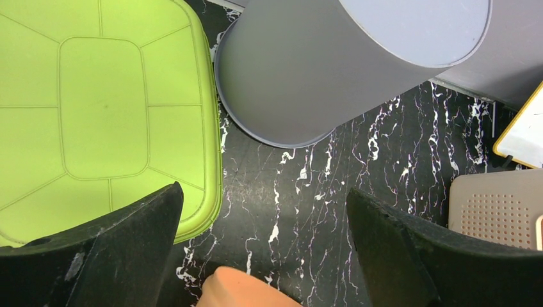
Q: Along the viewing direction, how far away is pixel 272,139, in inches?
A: roughly 17.5 inches
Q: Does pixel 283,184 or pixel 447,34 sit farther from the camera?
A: pixel 283,184
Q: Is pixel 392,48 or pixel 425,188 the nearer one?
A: pixel 392,48
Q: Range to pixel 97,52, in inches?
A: roughly 12.4 inches
